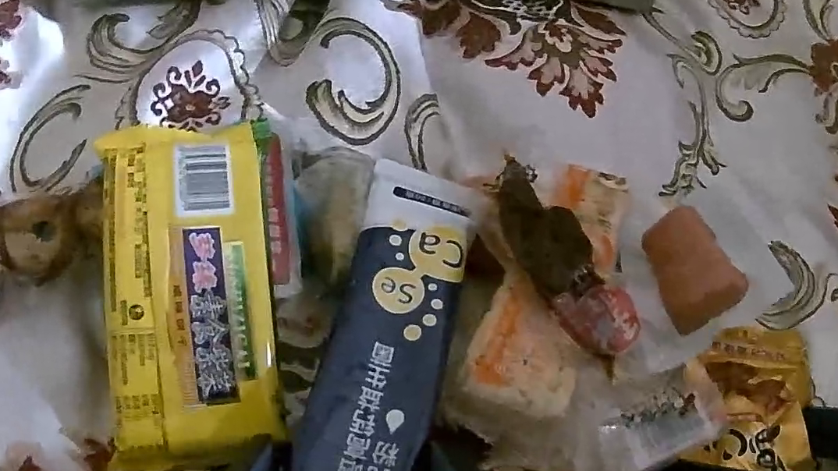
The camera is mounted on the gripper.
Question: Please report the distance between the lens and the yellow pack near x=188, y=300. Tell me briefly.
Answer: That's 0.162 m.

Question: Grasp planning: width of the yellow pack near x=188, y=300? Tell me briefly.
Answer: I'd say 0.049 m.

